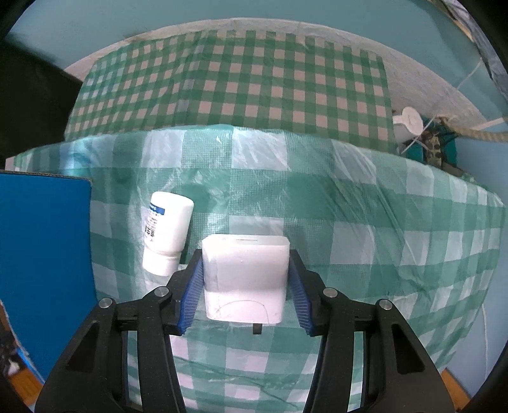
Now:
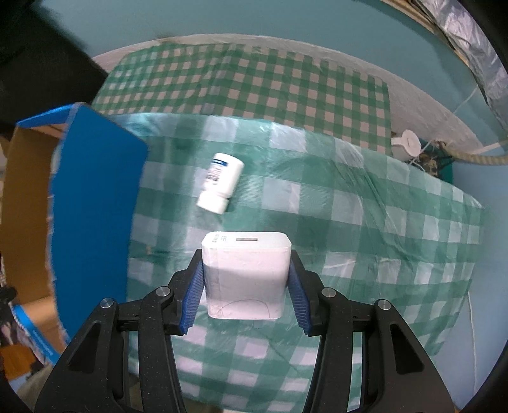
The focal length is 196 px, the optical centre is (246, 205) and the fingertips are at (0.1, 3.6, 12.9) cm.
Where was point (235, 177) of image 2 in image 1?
[180, 225]
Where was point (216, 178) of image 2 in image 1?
[152, 232]
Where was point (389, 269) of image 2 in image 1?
[402, 306]
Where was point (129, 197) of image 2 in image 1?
[81, 245]
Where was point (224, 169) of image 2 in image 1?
[161, 219]
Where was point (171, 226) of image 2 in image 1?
[129, 279]
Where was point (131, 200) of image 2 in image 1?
[85, 247]
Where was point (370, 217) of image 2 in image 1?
[383, 251]
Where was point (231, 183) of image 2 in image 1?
[176, 235]
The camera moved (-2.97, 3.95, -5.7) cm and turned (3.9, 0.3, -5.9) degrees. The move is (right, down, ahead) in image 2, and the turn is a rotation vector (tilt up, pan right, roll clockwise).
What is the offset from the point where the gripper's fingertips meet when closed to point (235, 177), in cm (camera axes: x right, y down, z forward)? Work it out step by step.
Same point in image 1: (180, 225)
Lens distortion: small
Without the rotation = (180, 225) rotated by (-3.9, -0.3, 5.9) degrees = (176, 232)
Parallax in x = 176 - 235 = -59 px
Pixels from centre = 176 - 246 = -70 px
Depth = (focal length * move right - pixels from centre * move ahead) / parallax = (196 * (-2.97) - (-70) * (-5.7)) / (-59) = (-582.12 - 399) / (-59) = -981.12 / (-59) = 16.6 cm
Right of the camera = (x - centre x) * depth / focal length = (235 - 246) * 16.6 / 196 = -0.9 cm
Down from the camera = (y - centre y) * depth / focal length = (177 - 205) * 16.6 / 196 = -2.4 cm
From the fingertips = (right, down, depth) - fingertips = (-0.9, -2.4, 16.6) - (0.1, 3.6, 12.9) = (-1.0, -6.0, 3.7) cm
Would the fingertips close on that exact spot? no
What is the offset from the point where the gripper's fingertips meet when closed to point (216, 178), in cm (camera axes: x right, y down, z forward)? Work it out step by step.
Same point in image 1: (152, 232)
Lens distortion: small
Without the rotation = (152, 232) rotated by (-3.9, -0.3, 5.9) degrees = (147, 236)
Parallax in x = 147 - 216 = -69 px
Pixels from centre = 147 - 246 = -99 px
Depth = (focal length * move right - pixels from centre * move ahead) / parallax = (196 * (-2.97) - (-99) * (-5.7)) / (-69) = (-582.12 - 564.3) / (-69) = -1146.42 / (-69) = 16.6 cm
Right of the camera = (x - centre x) * depth / focal length = (216 - 246) * 16.6 / 196 = -2.5 cm
Down from the camera = (y - centre y) * depth / focal length = (178 - 205) * 16.6 / 196 = -2.3 cm
From the fingertips = (right, down, depth) - fingertips = (-2.5, -2.3, 16.6) - (0.1, 3.6, 12.9) = (-2.6, -5.9, 3.7) cm
Would the fingertips close on that exact spot? no
